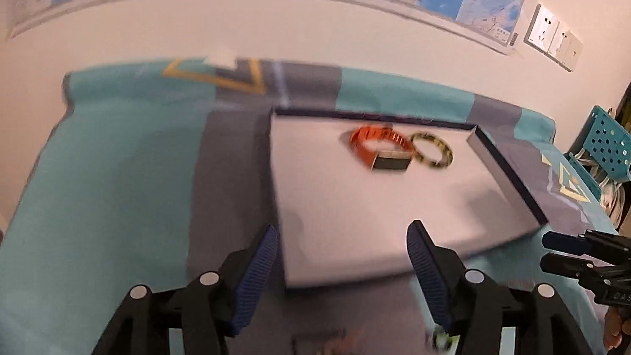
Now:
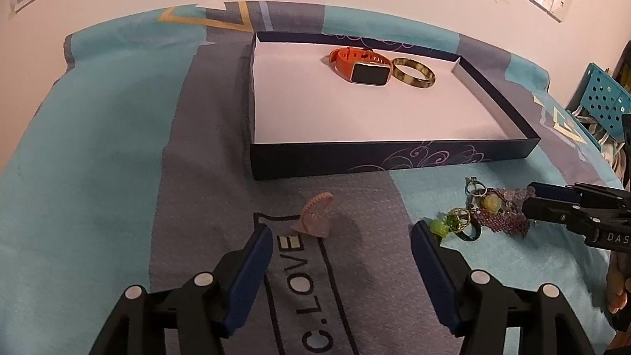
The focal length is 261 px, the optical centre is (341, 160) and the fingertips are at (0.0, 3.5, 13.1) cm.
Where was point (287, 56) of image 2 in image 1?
[304, 135]
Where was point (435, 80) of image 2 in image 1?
[452, 159]
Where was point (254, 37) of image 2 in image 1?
[270, 111]
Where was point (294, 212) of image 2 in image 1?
[325, 328]
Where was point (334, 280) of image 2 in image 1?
out of view
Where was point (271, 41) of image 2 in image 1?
[288, 118]
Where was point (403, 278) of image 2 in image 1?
out of view
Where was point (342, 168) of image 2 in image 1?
[368, 277]
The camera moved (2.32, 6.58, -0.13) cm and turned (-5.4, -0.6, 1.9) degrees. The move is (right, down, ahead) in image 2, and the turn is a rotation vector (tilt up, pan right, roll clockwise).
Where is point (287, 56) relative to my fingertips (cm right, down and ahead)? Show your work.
In image 1: (304, 135)
Lens distortion: too large to triangulate
Estimated depth ≈ 28.1 cm
Right of the camera ≈ -6.2 cm
Down from the camera ≈ -12.0 cm
From the fingertips = (right, down, depth) - fingertips = (-6.2, -12.0, 28.1) - (0.0, 3.5, 13.1) = (-6.2, -15.5, 15.0) cm
Between the fingers? no
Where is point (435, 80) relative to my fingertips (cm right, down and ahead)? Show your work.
In image 1: (452, 159)
Lens distortion: too large to triangulate
Estimated depth ≈ 30.6 cm
Right of the camera ≈ 12.0 cm
Down from the camera ≈ -10.1 cm
From the fingertips = (right, down, depth) - fingertips = (12.0, -10.1, 30.6) - (0.0, 3.5, 13.1) = (12.0, -13.6, 17.5) cm
Between the fingers? no
